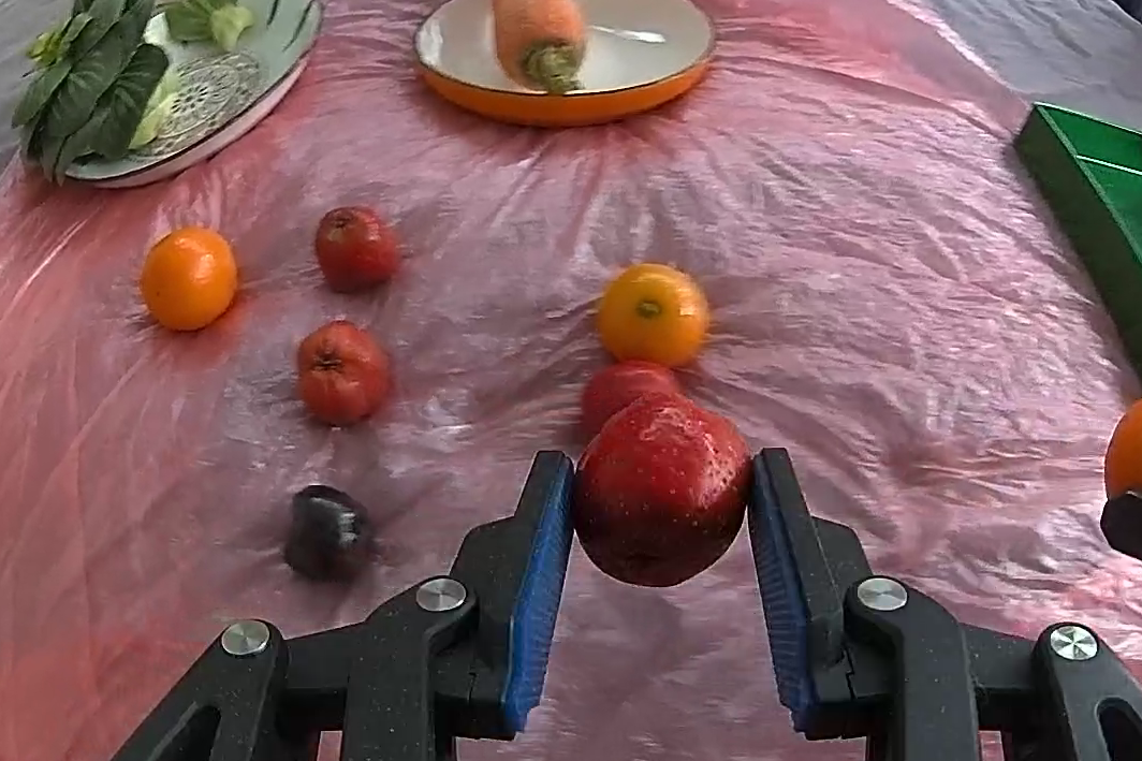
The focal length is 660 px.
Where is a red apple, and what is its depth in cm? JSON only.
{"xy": [648, 377], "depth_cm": 20.2}
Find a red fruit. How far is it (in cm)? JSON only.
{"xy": [660, 502], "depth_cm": 10.6}
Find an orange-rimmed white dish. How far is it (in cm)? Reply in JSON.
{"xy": [648, 38], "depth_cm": 37.0}
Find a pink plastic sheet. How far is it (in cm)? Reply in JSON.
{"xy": [910, 333], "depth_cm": 23.6}
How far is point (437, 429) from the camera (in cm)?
19.7
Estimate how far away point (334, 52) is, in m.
0.342
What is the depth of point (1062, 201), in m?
0.318
